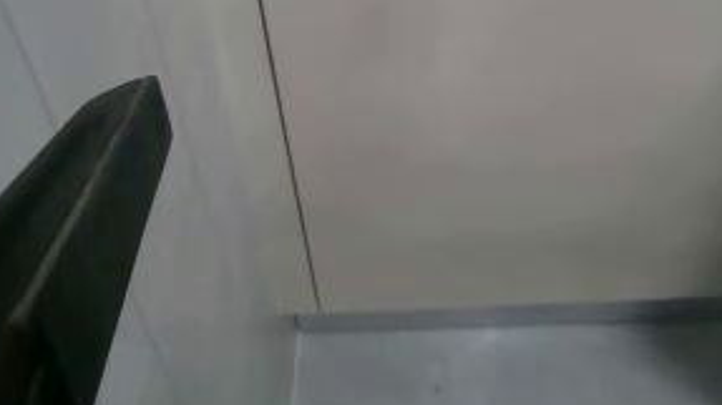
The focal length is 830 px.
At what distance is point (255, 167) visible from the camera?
0.557 metres

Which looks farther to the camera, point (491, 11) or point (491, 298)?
point (491, 298)

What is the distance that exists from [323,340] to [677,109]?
0.418 metres

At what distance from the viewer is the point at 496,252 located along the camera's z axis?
2.110 ft

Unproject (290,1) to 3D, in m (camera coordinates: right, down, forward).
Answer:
(-0.039, -0.114, 0.461)

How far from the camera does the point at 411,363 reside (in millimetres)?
794

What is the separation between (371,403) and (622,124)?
1.213 feet

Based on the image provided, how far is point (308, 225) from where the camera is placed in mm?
606

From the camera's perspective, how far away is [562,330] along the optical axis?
807mm

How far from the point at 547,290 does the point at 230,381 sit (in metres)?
0.288

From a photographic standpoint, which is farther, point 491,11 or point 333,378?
point 333,378

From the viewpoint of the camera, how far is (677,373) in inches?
30.41

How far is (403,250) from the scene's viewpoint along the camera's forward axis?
63.4 cm

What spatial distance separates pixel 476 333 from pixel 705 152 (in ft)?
1.050

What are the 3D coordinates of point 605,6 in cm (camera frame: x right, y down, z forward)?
(14.6, -11.7, 47.3)

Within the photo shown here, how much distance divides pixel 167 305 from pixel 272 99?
16.9cm

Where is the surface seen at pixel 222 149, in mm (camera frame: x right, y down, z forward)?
(-83, -33, 502)

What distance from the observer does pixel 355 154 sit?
0.555 meters

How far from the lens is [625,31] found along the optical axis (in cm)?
48.6

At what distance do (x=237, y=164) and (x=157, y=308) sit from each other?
174 mm
